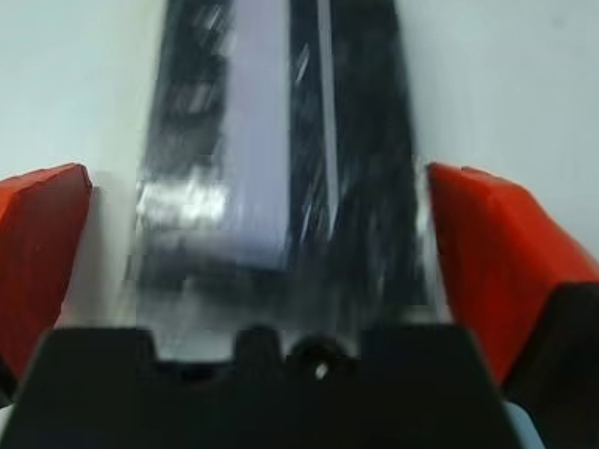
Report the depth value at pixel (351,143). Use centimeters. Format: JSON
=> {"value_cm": 10.6}
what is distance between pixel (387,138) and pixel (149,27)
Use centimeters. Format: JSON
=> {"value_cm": 8.8}
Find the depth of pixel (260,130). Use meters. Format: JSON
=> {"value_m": 0.106}
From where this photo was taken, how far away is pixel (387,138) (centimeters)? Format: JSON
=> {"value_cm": 10.7}
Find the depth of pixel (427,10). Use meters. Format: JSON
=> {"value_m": 0.155}
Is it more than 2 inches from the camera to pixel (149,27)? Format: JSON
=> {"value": true}
